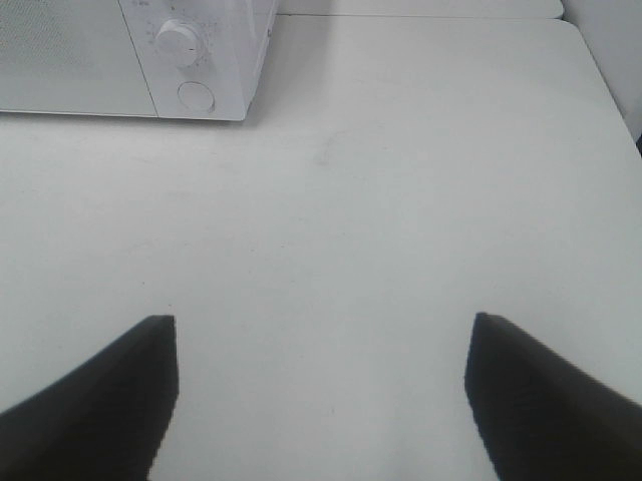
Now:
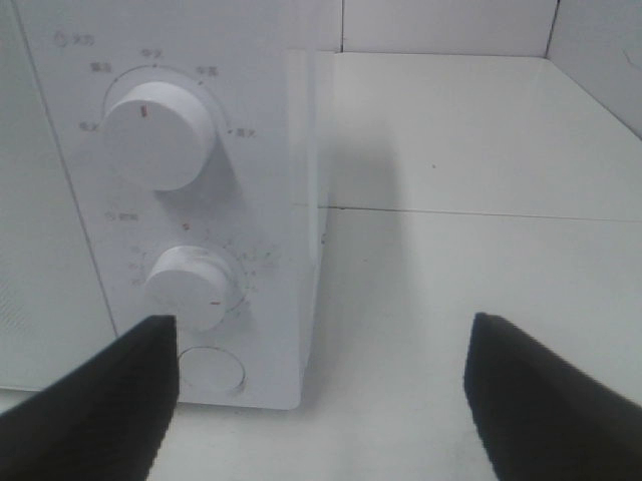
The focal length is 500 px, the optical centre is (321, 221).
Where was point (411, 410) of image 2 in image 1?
[311, 125]
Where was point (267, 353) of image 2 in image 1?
[224, 84]
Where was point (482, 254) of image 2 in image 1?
[380, 43]
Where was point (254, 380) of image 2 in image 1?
[219, 102]
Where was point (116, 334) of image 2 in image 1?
[143, 73]
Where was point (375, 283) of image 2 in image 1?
[304, 62]
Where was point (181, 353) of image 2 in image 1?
[179, 86]
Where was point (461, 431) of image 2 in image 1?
[336, 133]
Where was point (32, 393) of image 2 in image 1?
[101, 118]
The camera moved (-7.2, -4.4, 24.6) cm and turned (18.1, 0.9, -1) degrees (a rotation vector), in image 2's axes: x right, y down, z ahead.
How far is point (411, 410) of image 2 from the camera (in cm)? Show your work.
In image 1: (311, 125)
Lens distortion: small
With the camera's turn undone = (311, 125) rotated by (-18.1, -0.9, 1) degrees = (303, 284)
Disparity in y = 284 - 410 = -126 px
Pixels from centre = 284 - 221 = 63 px
Depth = (focal length · move down - pixels from centre · move ahead) / disparity = (500 · (-4.4) - 63 · 24.6) / (-126) = (-2200 - 1549.8) / (-126) = -3749.8 / (-126) = 29.8 cm
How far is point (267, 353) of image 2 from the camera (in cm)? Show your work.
In image 1: (224, 84)
Lens distortion: small
With the camera's turn undone = (224, 84) rotated by (-18.1, -0.9, 1) degrees = (220, 243)
Disparity in y = 243 - 353 = -110 px
Pixels from centre = 243 - 221 = 22 px
Depth = (focal length · move down - pixels from centre · move ahead) / disparity = (500 · (-4.4) - 22 · 24.6) / (-110) = (-2200 - 541.2) / (-110) = -2741.2 / (-110) = 24.9 cm
